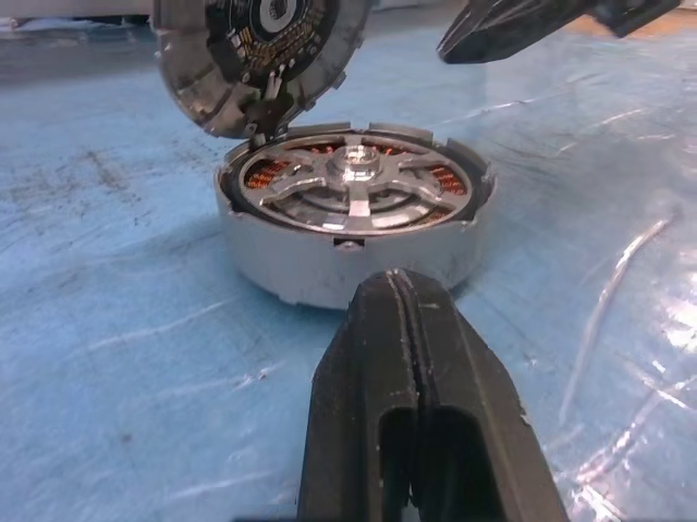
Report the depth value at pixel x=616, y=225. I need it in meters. 0.185
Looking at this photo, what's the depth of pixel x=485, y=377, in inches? 2.6
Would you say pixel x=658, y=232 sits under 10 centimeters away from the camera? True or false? False.
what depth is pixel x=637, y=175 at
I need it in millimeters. 224
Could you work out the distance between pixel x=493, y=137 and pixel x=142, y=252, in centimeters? 21.1
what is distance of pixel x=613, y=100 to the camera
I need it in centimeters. 32.7
